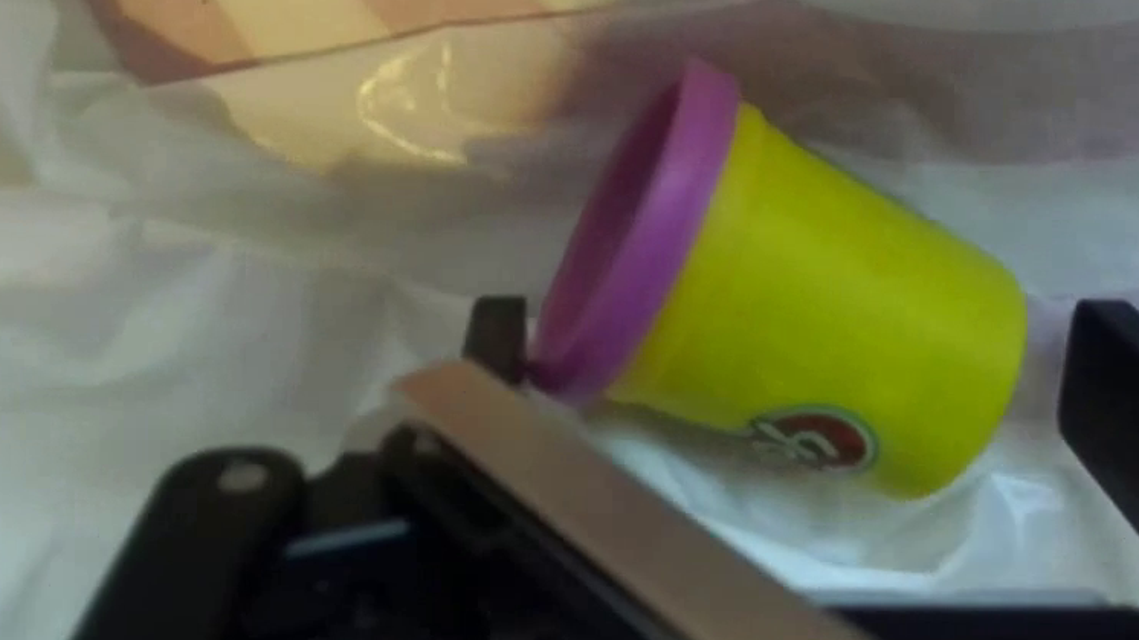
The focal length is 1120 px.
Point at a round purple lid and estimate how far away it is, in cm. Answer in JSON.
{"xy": [638, 223], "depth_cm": 12.9}
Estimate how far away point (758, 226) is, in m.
0.13
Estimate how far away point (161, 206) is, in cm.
19.1
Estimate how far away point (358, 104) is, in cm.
18.2
